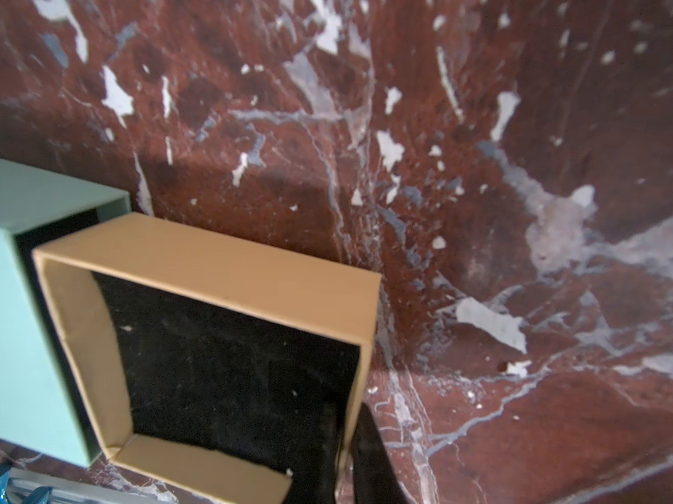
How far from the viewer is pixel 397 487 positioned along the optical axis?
0.06 m

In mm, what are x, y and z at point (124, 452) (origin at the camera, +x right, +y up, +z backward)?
(-83, -73, -112)

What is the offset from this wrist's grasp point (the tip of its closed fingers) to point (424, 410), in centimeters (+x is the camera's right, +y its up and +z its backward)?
(3.2, -0.8, -1.7)

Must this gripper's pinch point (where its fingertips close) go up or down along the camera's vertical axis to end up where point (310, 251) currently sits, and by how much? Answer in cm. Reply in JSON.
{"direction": "up", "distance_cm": 5.1}

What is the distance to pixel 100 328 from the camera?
0.09 m

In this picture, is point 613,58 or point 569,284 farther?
point 569,284

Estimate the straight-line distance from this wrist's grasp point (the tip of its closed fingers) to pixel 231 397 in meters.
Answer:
0.04

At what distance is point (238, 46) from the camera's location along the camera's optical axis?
0.07 metres

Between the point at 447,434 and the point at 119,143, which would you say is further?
the point at 447,434

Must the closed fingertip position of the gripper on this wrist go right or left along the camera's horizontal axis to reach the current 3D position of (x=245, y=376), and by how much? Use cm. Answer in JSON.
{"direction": "left", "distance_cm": 3.3}

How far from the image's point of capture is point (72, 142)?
0.314 ft

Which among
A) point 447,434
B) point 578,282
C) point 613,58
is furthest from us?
point 447,434

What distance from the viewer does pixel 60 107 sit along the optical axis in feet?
0.30

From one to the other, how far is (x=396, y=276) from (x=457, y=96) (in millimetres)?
50

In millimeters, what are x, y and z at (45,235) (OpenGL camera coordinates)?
(-79, 4, -79)

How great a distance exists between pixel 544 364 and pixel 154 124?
0.14 metres

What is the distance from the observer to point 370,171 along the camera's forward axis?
8.0 centimetres

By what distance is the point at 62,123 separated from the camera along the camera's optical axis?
0.307 feet

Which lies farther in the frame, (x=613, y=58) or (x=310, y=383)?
(x=310, y=383)

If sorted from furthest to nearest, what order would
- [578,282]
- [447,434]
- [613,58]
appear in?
[447,434] → [578,282] → [613,58]

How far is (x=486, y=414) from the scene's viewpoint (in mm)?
107

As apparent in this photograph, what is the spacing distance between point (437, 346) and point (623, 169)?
0.07 meters

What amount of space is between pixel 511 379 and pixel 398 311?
47 mm

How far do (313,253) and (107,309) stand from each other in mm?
67

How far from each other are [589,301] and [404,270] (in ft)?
0.18

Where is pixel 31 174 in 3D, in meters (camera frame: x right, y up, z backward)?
(-0.102, 0.024, -0.096)

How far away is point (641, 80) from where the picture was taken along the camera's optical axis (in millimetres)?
61
